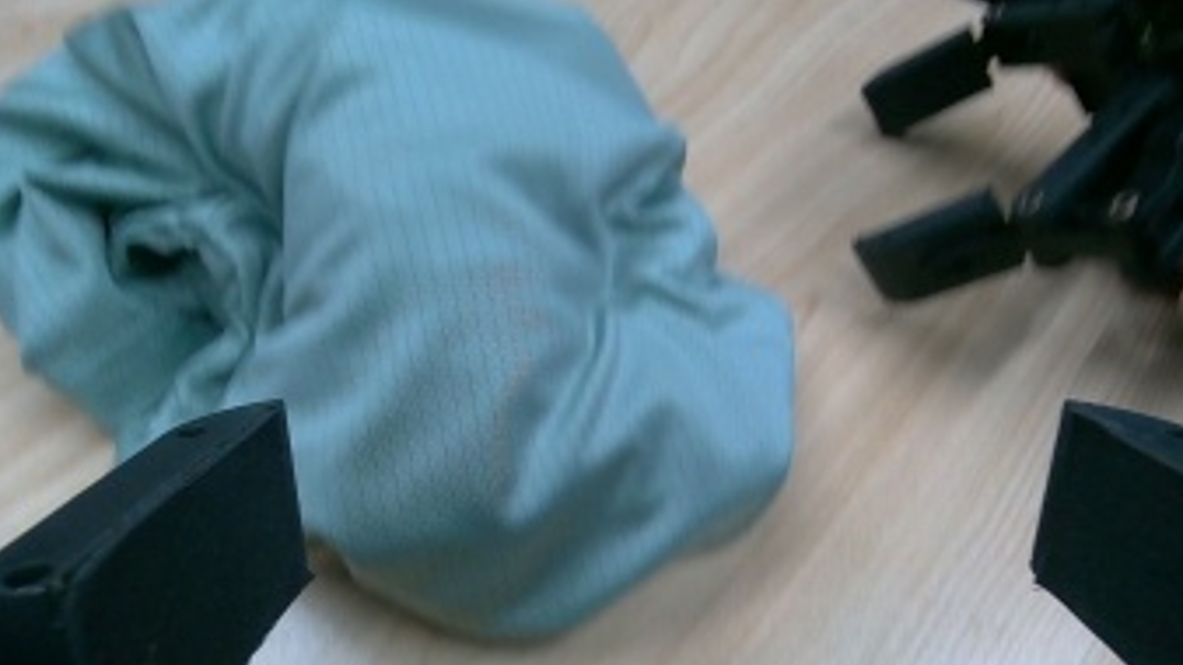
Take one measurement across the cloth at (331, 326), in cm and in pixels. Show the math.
Real span ~ 15.0 cm
Edge pixels: (121, 456), (660, 124)
Span in pixels = sqrt((660 - 121)**2 + (456 - 124)**2) = 633 px
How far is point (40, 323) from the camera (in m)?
0.170
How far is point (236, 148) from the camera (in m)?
0.160
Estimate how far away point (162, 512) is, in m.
0.067
